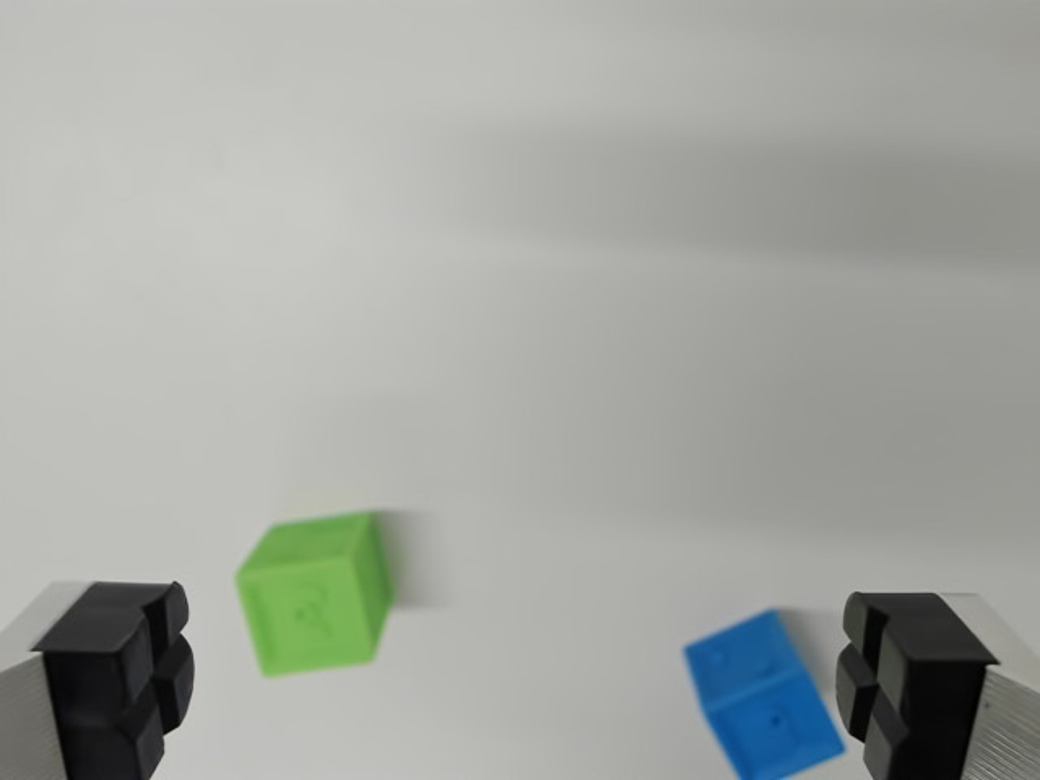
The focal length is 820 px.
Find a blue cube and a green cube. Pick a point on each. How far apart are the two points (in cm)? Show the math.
Blue cube: pixel (759, 699), depth ≈ 39.6 cm
Green cube: pixel (316, 592), depth ≈ 37.9 cm
Gap across the image ≈ 21.5 cm
Depth gap = 39.6 − 37.9 = 1.7 cm
Total distance = √(gap across the image² + depth gap²) = √(21.5² + 1.7²) = 21.6 cm
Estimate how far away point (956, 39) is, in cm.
36.0
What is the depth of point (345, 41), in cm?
36.4
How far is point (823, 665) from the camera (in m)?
0.442
